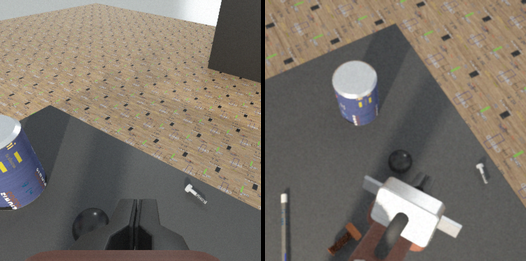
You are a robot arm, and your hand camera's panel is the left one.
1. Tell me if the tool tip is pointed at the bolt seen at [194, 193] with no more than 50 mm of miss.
No
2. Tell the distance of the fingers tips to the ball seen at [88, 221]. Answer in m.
~0.13 m
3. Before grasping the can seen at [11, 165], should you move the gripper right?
No
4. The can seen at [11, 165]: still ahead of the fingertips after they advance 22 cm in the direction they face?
No
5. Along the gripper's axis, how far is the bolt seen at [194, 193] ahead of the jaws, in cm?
~16 cm
